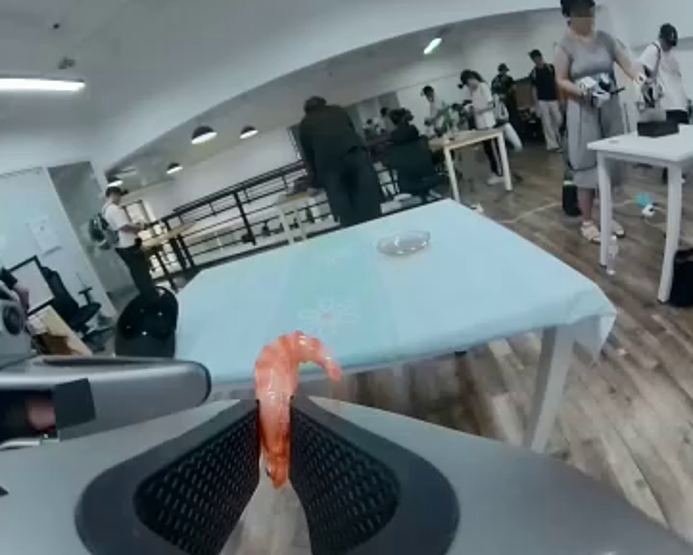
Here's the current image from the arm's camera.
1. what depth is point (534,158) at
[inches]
about 163.0 in
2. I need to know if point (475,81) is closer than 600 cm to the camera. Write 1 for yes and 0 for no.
1
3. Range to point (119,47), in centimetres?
about 233.3 cm
